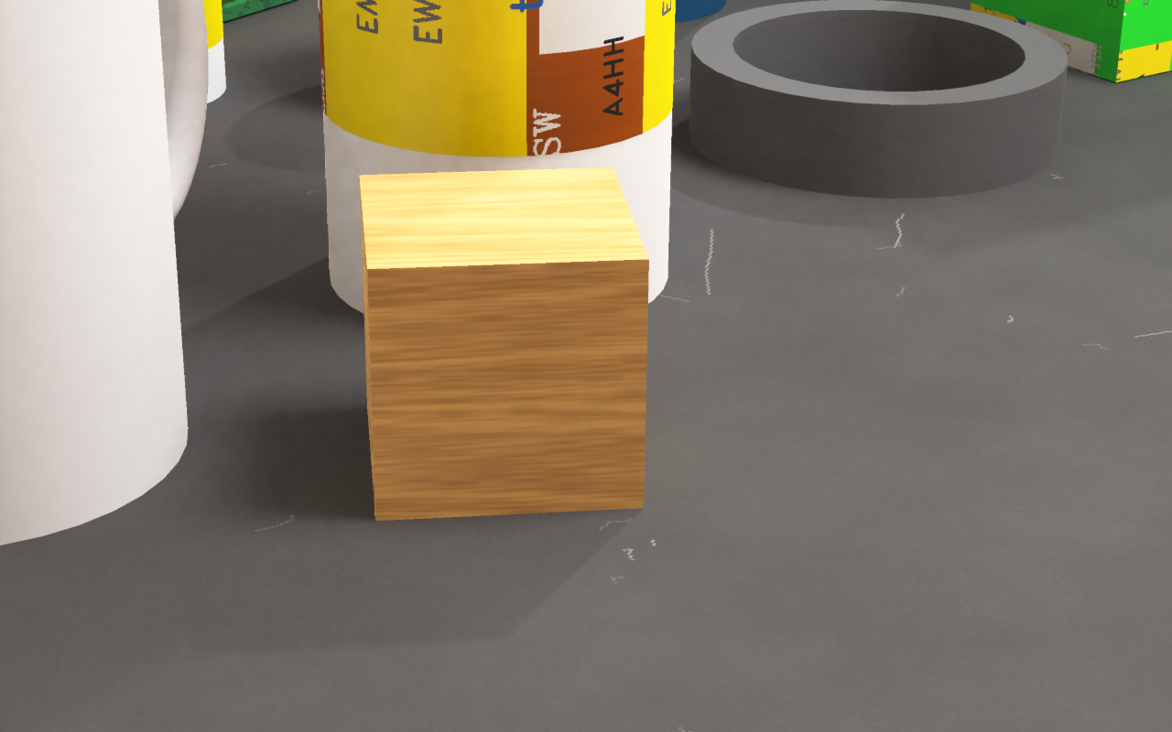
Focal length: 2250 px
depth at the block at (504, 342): 38.7 cm
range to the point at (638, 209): 47.7 cm
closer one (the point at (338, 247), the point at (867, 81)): the point at (338, 247)
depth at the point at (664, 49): 47.2 cm
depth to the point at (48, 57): 36.3 cm
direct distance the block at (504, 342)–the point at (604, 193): 4.2 cm
